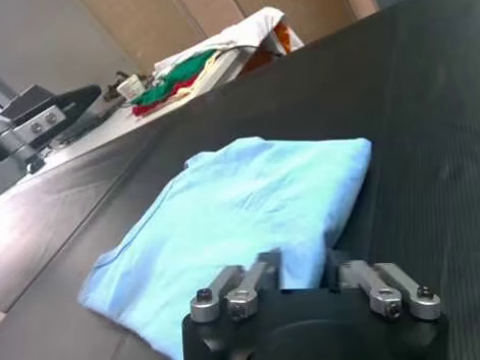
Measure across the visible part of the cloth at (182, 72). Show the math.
True size ≈ 25.3 cm
Edges: (141, 105), (211, 50)
Apparent size = √((211 − 141)² + (105 − 50)²) = 89 px
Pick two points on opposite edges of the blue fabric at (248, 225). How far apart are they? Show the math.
True size ≈ 23.0 cm
Edges: (145, 339), (328, 140)
Apparent size = √((328 − 145)² + (339 − 140)²) = 270 px
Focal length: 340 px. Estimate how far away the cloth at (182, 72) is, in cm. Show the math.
Depth = focal length × true size / apparent size = 340 × 25.3 / 89 = 96.7 cm
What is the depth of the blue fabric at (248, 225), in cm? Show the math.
Depth = focal length × true size / apparent size = 340 × 23.0 / 270 = 29.0 cm
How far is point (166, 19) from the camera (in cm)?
209.3
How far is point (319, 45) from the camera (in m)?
0.56
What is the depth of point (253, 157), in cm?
35.0
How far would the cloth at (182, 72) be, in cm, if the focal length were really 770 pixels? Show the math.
Depth = focal length × true size / apparent size = 770 × 25.3 / 89 = 218.9 cm
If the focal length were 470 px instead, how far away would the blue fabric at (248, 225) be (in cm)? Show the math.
Depth = focal length × true size / apparent size = 470 × 23.0 / 270 = 40.0 cm
